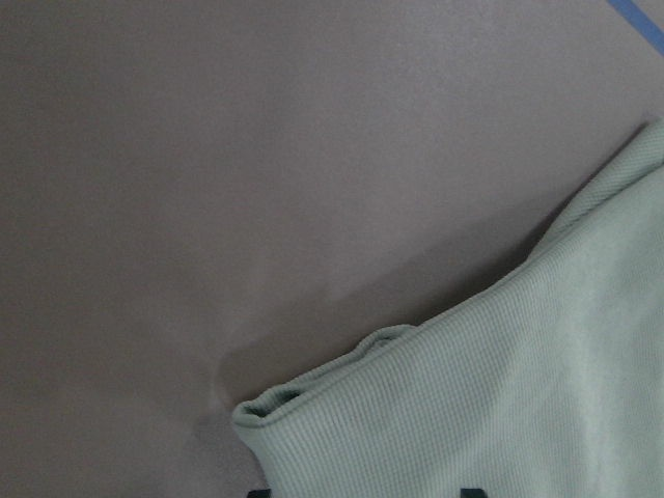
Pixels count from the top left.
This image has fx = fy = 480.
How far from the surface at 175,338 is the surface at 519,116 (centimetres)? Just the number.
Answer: 17.3
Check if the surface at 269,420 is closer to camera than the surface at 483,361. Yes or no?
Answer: Yes.
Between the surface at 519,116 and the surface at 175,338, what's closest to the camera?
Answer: surface at 175,338
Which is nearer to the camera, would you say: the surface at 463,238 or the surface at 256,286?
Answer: surface at 256,286
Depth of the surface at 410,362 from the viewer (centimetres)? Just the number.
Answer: 17.7
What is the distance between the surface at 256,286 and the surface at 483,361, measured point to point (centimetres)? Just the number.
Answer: 9.2
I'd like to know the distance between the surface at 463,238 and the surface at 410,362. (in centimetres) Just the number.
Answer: 6.6
